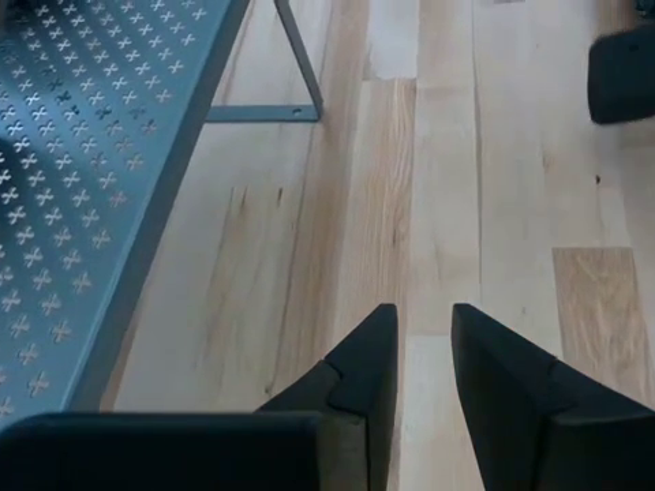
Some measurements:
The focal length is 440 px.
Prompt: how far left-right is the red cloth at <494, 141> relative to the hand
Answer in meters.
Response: Not in frame.

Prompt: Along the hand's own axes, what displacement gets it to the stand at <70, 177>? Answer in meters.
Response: left by 0.127, up by 0.025, forward by 0.063

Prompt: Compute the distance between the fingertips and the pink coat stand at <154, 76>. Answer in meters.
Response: No pink coat stand visible.

